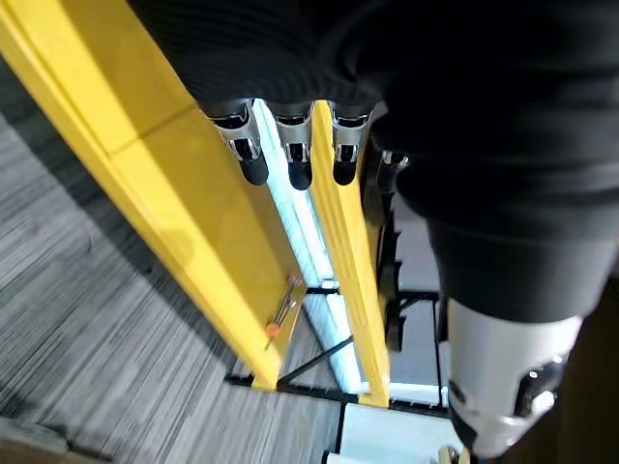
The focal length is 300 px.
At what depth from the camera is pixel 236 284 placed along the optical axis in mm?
740

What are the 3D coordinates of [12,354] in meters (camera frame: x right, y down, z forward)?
(-0.490, 0.167, 0.478)

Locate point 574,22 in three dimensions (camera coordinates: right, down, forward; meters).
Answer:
(0.033, -0.029, 0.038)

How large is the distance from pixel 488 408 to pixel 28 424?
0.711 metres

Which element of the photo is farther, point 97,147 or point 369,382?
point 369,382

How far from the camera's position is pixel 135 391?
686 millimetres

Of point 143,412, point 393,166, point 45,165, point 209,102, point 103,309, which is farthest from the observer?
point 143,412

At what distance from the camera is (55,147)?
1.751 ft

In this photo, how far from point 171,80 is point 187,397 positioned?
77.3cm

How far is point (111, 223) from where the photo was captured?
0.634m

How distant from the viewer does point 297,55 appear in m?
0.068

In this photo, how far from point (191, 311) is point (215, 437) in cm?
41.0

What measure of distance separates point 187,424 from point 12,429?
44.5 cm

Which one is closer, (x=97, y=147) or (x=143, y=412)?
(x=97, y=147)

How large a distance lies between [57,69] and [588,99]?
1.751 ft

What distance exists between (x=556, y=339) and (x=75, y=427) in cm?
78.0

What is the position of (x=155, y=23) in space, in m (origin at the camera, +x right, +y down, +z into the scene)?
(-0.036, -0.050, 0.066)

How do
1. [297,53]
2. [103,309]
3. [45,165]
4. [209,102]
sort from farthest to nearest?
1. [103,309]
2. [45,165]
3. [209,102]
4. [297,53]

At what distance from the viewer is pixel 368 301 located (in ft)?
1.914

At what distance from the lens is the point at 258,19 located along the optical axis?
2.36 inches

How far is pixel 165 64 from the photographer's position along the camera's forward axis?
0.527 meters

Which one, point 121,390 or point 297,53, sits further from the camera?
point 121,390

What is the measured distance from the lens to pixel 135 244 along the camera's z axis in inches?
27.01
